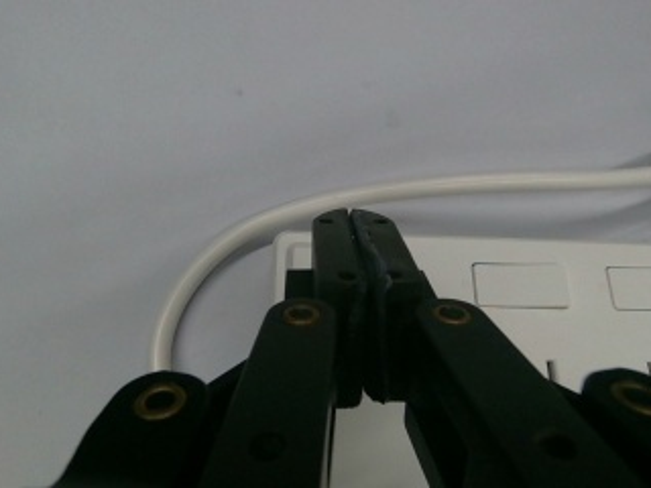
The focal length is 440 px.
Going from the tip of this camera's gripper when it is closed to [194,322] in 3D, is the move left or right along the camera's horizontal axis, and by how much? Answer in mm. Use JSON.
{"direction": "left", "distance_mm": 53}

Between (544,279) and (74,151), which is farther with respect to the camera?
(74,151)

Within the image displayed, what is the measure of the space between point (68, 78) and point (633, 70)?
24.6 cm

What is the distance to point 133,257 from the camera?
15.6cm

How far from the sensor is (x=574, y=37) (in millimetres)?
205

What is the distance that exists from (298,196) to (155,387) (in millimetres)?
114

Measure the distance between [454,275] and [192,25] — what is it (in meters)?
0.153

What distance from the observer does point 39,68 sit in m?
0.178

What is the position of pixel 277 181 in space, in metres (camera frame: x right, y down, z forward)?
(-0.018, -0.024, 0.170)

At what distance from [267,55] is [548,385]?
6.75 inches

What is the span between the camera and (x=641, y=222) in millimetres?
177

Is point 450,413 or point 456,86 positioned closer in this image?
point 450,413

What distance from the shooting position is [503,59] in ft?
0.647

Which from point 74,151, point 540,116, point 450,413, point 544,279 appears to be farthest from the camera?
point 540,116

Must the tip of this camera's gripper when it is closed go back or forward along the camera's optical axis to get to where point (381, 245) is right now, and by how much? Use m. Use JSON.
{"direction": "back", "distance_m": 0.017}

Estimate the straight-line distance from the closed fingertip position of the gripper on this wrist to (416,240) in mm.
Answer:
35

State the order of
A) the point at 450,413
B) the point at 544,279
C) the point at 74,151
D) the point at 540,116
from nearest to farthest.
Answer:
the point at 450,413
the point at 544,279
the point at 74,151
the point at 540,116

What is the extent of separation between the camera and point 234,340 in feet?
0.492

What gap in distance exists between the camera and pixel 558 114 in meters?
0.190

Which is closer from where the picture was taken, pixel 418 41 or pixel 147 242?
pixel 147 242

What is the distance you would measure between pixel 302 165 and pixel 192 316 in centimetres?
7.0

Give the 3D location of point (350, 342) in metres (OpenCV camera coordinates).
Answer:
(0.005, 0.019, 0.085)

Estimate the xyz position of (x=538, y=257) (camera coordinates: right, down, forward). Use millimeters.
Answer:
(68, 4, 141)

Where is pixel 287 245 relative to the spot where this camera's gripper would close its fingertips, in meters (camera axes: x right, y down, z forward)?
(-0.019, -0.002, 0.018)

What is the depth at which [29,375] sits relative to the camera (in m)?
0.142

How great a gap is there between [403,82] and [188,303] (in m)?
0.127

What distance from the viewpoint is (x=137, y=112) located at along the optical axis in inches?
6.88
